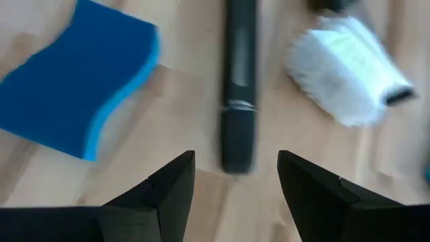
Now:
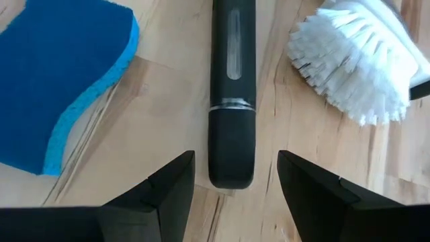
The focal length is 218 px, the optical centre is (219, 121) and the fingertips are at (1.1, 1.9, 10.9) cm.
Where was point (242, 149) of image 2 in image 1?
[247, 143]
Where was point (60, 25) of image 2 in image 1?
[97, 39]
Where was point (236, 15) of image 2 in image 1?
[243, 33]
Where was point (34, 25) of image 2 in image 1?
[77, 39]
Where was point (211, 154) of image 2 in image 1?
[222, 146]
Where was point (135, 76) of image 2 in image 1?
[157, 81]
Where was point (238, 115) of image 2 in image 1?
[244, 115]
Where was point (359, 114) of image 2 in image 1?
[344, 117]
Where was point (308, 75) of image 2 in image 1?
[302, 83]
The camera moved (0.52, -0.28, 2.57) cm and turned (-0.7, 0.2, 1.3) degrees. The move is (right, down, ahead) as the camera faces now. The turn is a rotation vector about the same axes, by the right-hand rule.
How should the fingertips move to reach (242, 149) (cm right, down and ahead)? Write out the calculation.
In image 1: (247, 143)
Lens distortion: small
With the camera's turn undone = (247, 143) rotated by (0.7, -0.2, -1.3) degrees = (247, 140)
Shift in y = 140 − 149 = -9 px, too small to triangulate
Estimated depth ≈ 11.0 cm
Right of the camera = (x − centre x) × depth ÷ focal length = (242 − 219) × 11.0 ÷ 218 = 1.2 cm
Down from the camera = (y − centre y) × depth ÷ focal length = (149 − 121) × 11.0 ÷ 218 = 1.4 cm
Offset = (right, down, depth) − fingertips = (1.2, 1.4, 11.0) − (1.1, 1.9, 10.9) = (0.1, -0.5, 0.1) cm
Between the fingers? yes
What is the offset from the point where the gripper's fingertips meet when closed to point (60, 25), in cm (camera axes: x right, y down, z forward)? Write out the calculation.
In image 1: (97, 39)
Lens distortion: small
With the camera's turn undone = (97, 39) rotated by (0.7, -0.2, -1.3) degrees = (94, 39)
Shift in x = 94 − 60 = 34 px
Pixels from centre = 94 − 219 = -125 px
Depth = (focal length × move right − pixels from centre × move ahead) ÷ shift = (218 × 0.52 − (-125) × 2.57) ÷ 34 = (113.36 − (-321.25)) ÷ 34 = 434.61 ÷ 34 = 12.8 cm
Right of the camera ≈ -9.5 cm
Down from the camera ≈ -5.7 cm
Offset = (right, down, depth) − fingertips = (-9.5, -5.7, 12.8) − (1.1, 1.9, 10.9) = (-10.6, -7.6, 1.9) cm
Between the fingers? no
